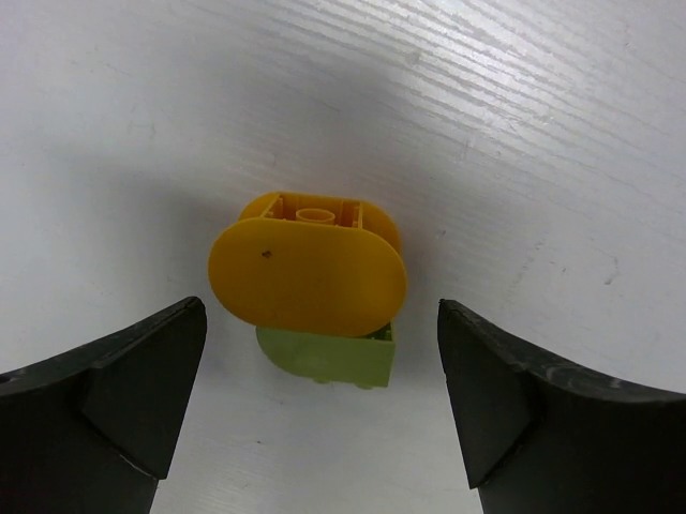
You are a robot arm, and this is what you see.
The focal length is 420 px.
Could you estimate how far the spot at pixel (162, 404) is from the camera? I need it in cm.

11.4

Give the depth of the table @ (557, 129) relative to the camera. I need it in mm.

139

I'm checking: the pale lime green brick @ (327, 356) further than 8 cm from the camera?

yes

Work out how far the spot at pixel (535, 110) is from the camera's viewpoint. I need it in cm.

13.7

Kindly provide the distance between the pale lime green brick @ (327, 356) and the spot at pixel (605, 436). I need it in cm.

9.7

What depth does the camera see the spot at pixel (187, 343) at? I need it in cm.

13.2

